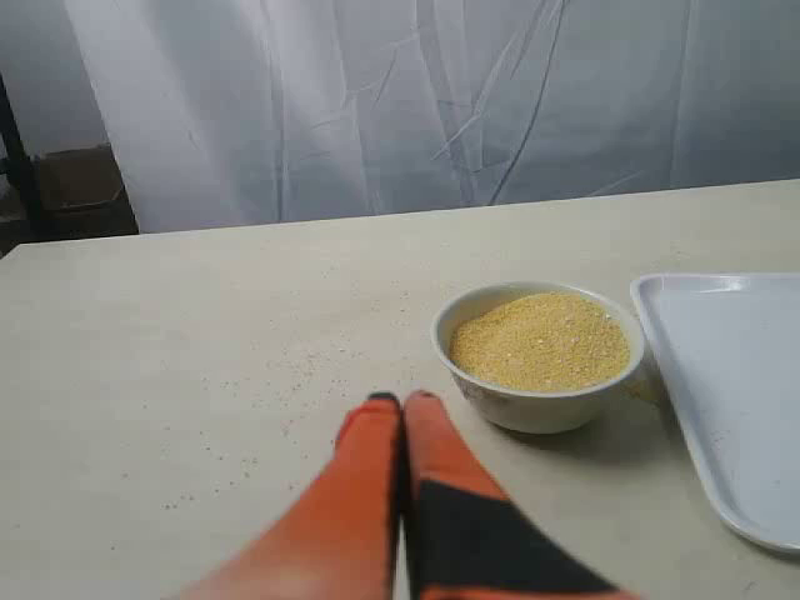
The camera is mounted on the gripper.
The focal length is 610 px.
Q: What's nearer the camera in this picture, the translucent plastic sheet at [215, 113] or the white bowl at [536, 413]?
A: white bowl
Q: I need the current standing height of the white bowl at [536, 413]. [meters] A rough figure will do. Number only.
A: 0.05
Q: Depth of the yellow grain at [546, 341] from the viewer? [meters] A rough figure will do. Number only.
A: 0.39
